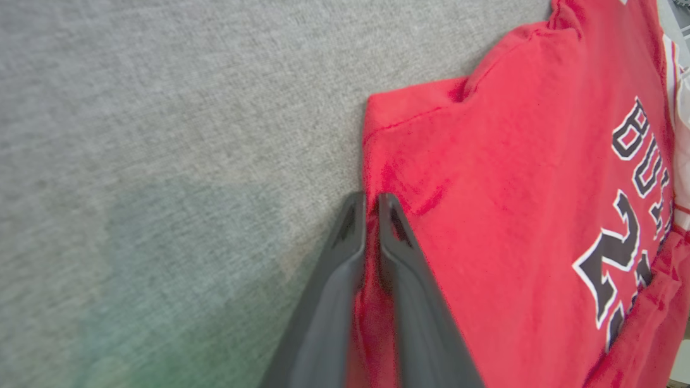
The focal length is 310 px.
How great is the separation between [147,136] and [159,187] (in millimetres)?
13

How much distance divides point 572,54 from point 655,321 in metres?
0.163

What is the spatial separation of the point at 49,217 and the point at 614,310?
235 mm

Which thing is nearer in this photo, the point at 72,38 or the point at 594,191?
the point at 72,38

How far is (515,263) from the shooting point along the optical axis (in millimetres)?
116

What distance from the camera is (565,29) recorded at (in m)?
0.151

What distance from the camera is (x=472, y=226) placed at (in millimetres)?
111

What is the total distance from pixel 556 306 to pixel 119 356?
0.507ft

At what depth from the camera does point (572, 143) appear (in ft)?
0.484

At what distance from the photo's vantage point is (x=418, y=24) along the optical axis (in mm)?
121

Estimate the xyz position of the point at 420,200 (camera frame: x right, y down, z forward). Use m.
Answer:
(0.026, 0.002, 0.105)

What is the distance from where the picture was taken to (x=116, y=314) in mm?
70

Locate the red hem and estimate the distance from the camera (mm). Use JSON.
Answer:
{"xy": [372, 170], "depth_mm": 99}

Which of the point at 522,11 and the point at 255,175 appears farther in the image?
the point at 522,11

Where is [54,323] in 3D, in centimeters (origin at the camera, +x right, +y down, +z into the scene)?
(-6.1, 2.7, 6.5)

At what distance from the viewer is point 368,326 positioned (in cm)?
8.9

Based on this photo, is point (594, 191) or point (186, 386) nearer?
point (186, 386)

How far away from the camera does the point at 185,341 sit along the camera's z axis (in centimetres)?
7.4
